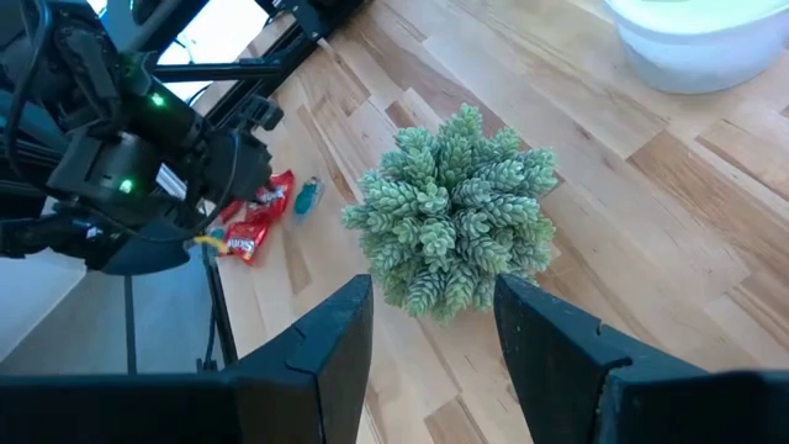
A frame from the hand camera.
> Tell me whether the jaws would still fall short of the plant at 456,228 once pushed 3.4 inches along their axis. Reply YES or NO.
YES
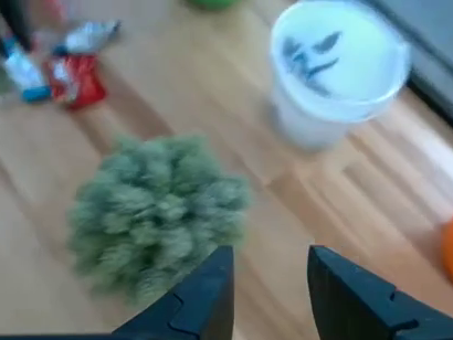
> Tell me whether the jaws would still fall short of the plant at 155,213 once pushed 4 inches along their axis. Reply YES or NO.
YES
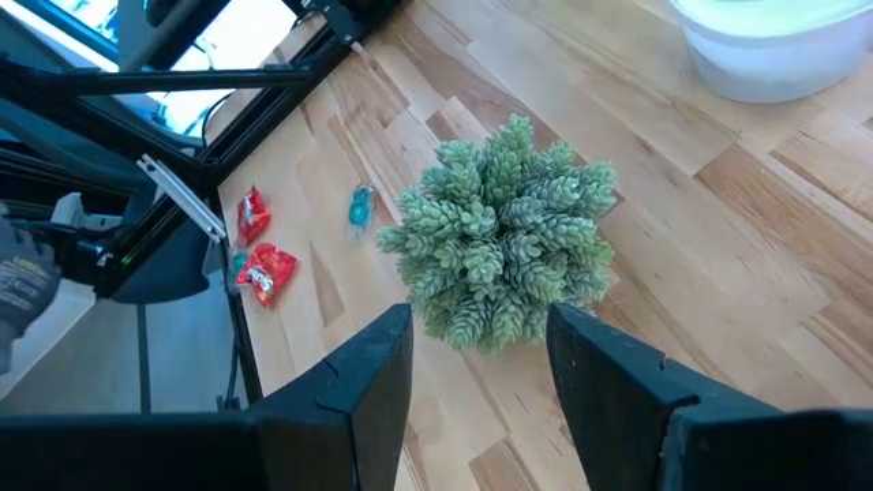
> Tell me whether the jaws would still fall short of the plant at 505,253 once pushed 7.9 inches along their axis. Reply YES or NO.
NO
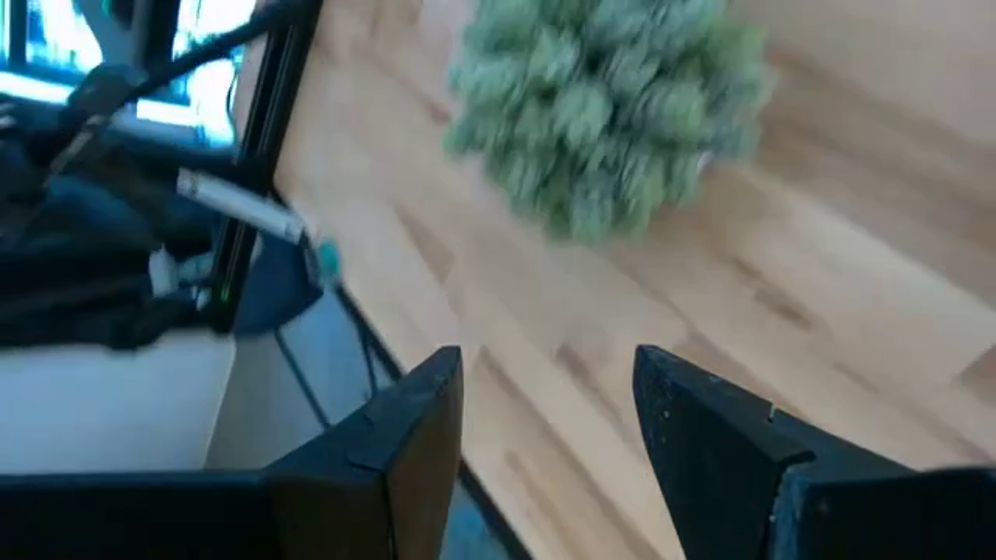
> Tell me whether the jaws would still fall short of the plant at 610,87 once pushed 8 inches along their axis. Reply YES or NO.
NO
